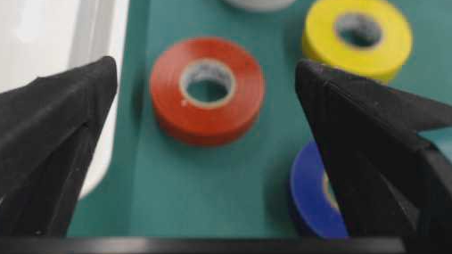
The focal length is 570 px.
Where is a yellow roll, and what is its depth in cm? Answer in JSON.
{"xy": [357, 12], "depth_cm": 41.2}
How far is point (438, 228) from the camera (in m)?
0.090
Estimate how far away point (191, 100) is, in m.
0.362
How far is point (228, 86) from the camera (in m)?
0.383
